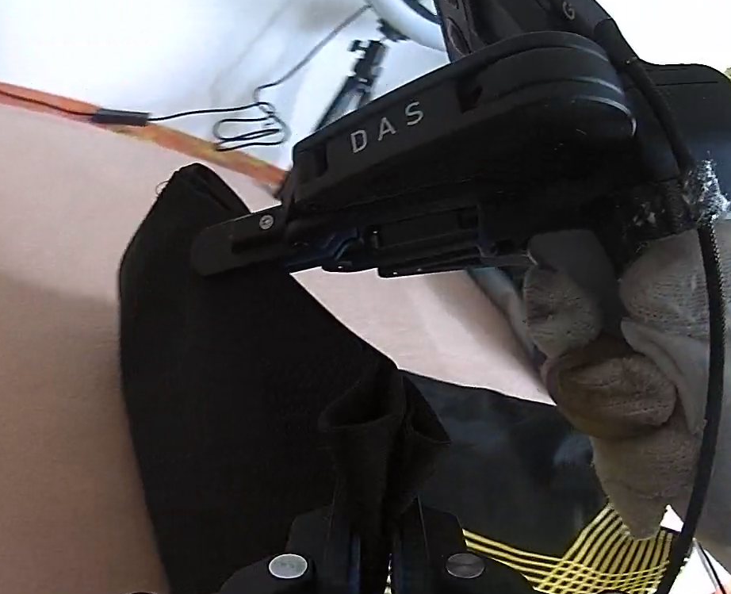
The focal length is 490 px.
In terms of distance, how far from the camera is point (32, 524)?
0.432 ft

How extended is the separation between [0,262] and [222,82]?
1.376 feet

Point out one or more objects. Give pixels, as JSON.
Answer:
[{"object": "black pants", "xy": [235, 390]}]

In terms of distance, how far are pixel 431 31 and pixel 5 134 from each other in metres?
0.44

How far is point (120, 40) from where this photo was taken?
47.9 centimetres

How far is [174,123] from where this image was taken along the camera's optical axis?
1.858 feet

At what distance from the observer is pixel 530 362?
1.630 feet

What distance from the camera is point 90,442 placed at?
0.575 ft

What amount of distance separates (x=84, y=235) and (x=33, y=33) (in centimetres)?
38.6

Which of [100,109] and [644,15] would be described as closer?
[100,109]

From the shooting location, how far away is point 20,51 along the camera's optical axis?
43.3 cm

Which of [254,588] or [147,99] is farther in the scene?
[147,99]

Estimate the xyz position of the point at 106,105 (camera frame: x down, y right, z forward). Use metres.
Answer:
(-0.249, -0.325, 0.523)

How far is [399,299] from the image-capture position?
1.471 feet

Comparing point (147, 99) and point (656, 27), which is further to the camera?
point (656, 27)

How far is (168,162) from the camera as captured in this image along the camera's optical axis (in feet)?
1.45

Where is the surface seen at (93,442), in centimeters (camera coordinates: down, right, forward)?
(5.9, -11.5, 17.6)
